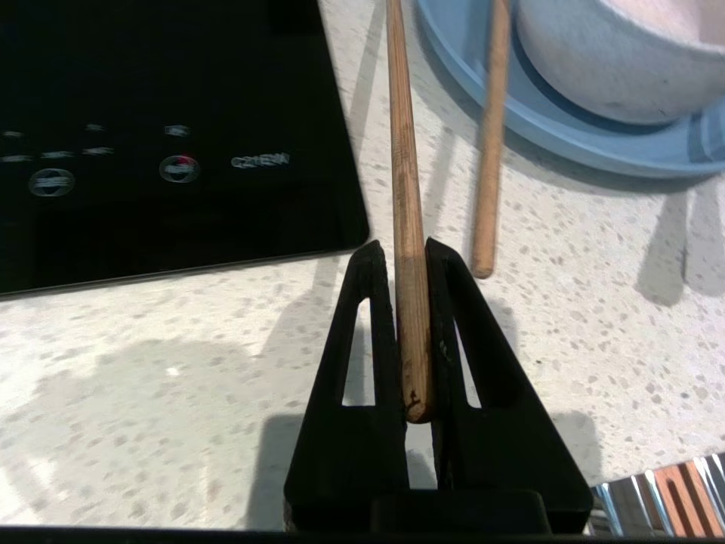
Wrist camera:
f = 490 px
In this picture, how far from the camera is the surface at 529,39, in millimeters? 222 mm
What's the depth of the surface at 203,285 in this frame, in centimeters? 18 cm
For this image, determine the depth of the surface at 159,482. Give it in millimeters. 154 mm
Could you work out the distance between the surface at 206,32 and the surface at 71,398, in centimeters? 17 cm
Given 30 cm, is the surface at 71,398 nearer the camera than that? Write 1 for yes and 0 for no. 1
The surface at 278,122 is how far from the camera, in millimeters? 211 mm
